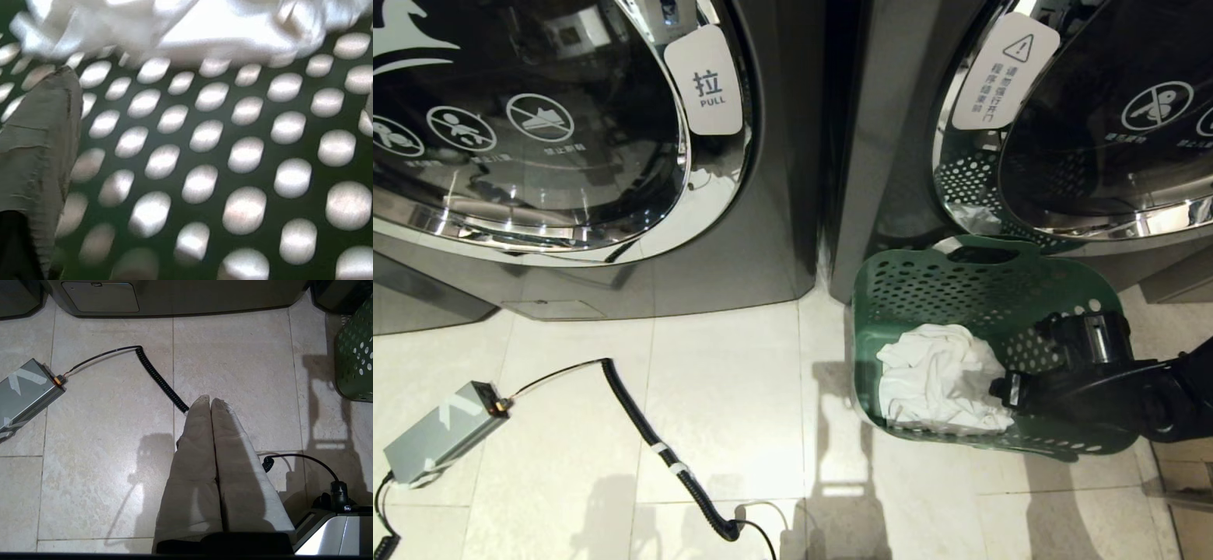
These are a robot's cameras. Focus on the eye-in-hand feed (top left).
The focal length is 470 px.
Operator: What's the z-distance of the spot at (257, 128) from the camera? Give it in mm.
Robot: Around 229 millimeters.
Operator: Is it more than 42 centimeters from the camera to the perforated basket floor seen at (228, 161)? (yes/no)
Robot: No.
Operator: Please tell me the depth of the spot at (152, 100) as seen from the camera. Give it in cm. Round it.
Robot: Around 26 centimeters.
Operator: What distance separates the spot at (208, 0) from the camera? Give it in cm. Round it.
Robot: Around 26 centimeters.
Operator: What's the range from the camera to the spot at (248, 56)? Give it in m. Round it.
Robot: Around 0.27 meters.
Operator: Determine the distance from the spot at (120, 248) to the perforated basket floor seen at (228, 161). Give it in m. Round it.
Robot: Around 0.06 meters.
